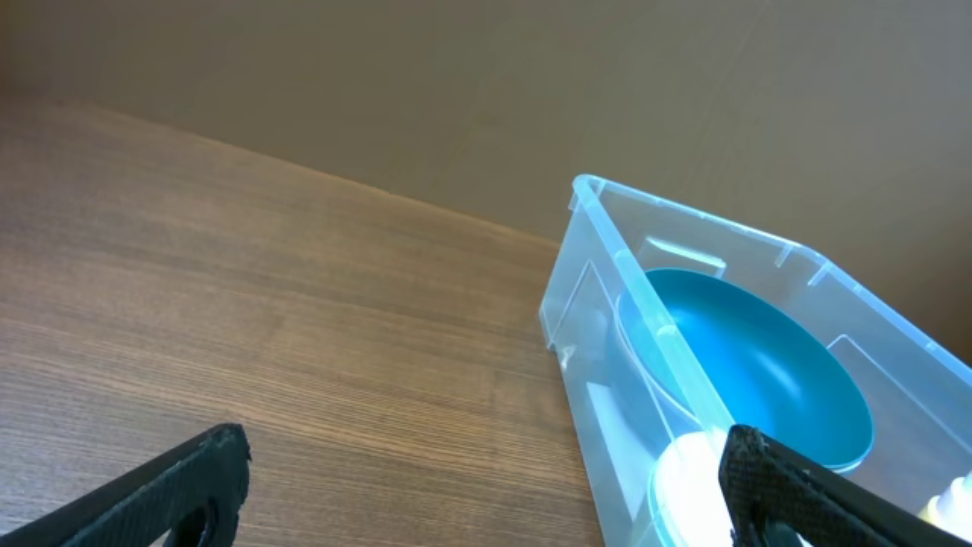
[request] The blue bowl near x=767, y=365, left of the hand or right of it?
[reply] Right.
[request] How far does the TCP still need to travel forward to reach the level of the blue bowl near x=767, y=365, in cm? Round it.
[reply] ~28 centimetres.
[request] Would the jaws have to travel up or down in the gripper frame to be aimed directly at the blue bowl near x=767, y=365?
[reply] Down.
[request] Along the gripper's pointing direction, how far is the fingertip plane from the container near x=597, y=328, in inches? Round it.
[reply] ~9 inches.
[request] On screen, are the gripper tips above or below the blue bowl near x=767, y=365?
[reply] Below.
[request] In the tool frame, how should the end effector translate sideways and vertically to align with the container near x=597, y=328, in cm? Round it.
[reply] Right: 8 centimetres, down: 12 centimetres.
